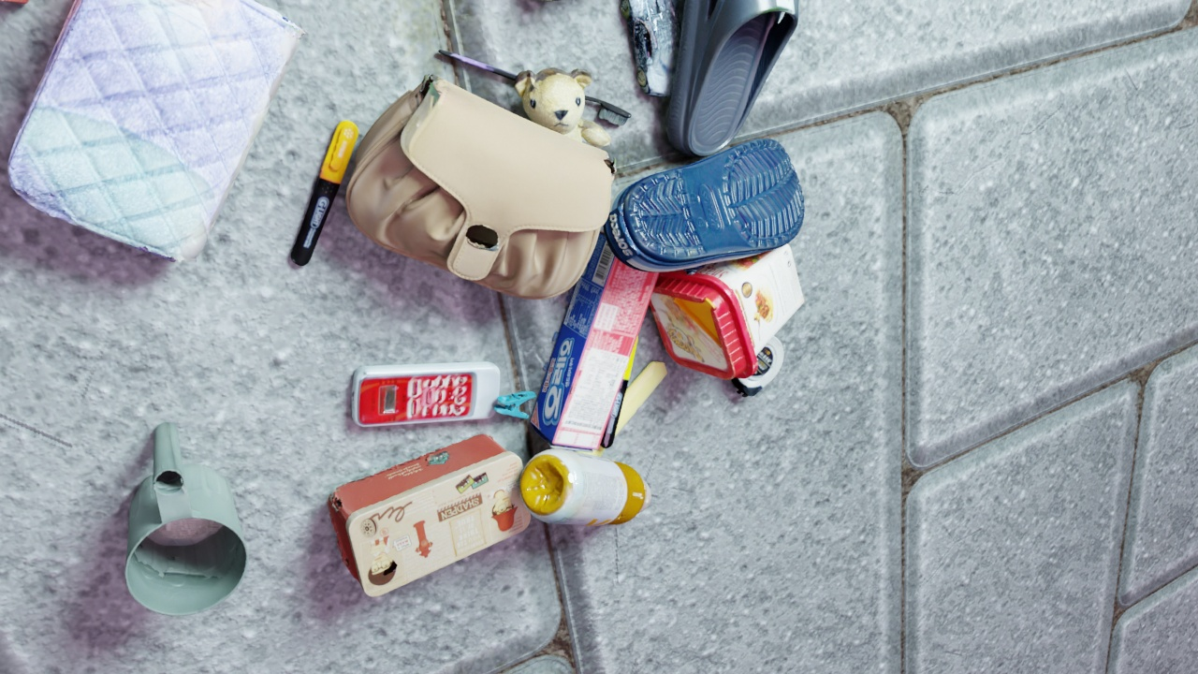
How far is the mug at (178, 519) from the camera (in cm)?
67.5
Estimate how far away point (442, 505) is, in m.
0.758
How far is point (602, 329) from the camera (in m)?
0.798
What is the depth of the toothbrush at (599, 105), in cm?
74.7
